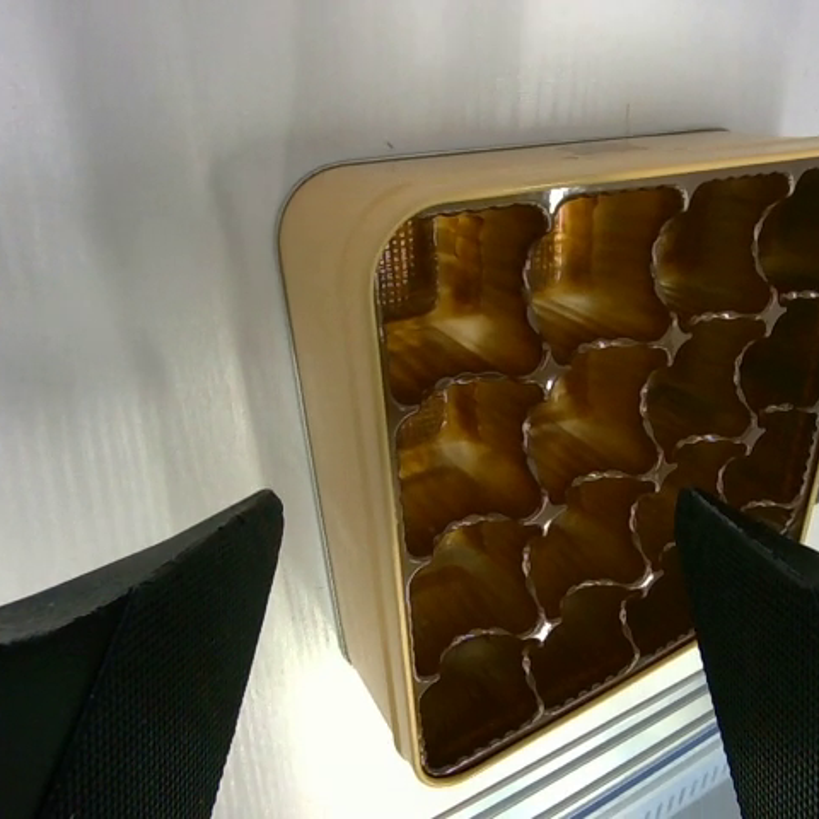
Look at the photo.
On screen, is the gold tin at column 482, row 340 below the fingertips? No
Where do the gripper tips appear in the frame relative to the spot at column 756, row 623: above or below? Above
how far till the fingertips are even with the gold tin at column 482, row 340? Around 0.056 meters
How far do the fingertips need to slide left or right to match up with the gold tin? Right 0.003 meters
